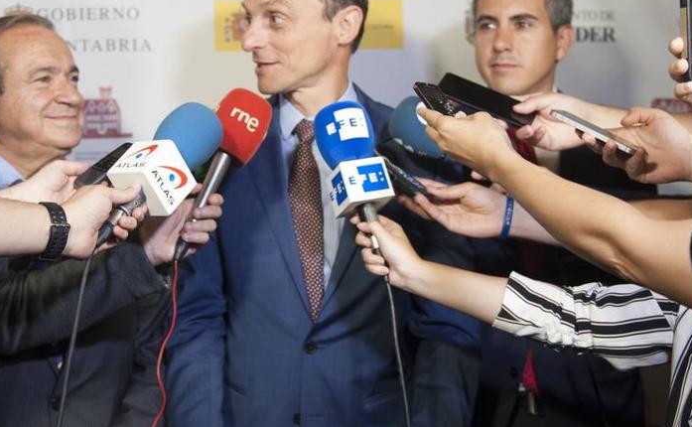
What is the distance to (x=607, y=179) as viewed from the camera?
3535 mm

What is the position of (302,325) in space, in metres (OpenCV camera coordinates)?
(-0.11, 0.28, 2.77)

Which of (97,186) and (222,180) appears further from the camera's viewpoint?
(222,180)

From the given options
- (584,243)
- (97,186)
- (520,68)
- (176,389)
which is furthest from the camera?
(520,68)

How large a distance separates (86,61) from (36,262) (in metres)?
1.49

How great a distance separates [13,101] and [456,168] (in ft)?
4.57

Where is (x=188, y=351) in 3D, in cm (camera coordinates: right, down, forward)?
(-40, 35, 278)

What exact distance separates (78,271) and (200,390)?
0.42 m

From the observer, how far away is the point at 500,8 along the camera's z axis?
3.76 m

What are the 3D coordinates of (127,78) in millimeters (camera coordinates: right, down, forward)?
(-822, -506, 4075)

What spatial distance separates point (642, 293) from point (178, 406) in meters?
1.14

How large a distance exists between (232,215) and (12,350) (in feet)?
2.12

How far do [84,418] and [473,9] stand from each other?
1997 millimetres

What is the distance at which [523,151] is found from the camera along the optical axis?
3.18 metres

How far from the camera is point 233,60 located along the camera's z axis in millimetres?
4117

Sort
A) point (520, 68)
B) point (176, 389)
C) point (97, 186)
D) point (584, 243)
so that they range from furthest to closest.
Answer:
1. point (520, 68)
2. point (176, 389)
3. point (97, 186)
4. point (584, 243)

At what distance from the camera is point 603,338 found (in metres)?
2.45

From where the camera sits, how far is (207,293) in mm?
2844

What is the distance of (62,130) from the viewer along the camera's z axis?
3.39 metres

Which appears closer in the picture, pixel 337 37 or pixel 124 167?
pixel 124 167

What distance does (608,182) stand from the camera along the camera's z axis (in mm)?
3536

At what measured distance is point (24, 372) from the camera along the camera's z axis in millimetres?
2814

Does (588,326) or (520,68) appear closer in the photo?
(588,326)
